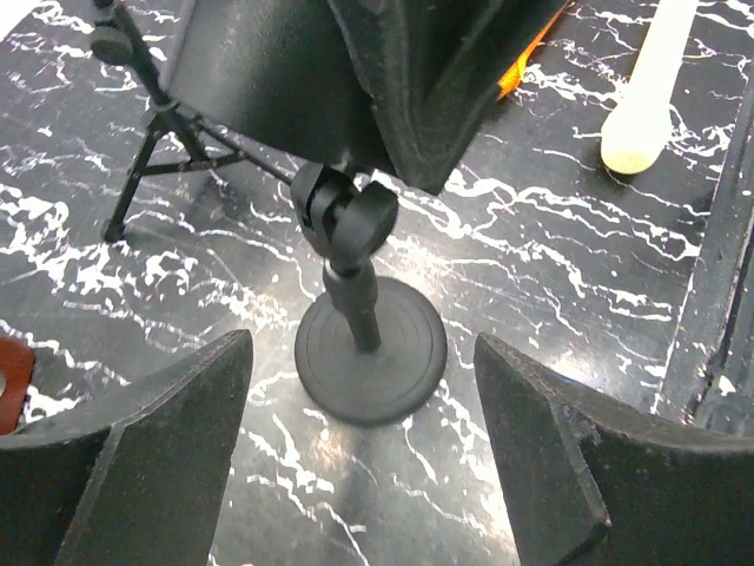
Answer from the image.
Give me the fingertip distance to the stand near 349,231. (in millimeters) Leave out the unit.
36
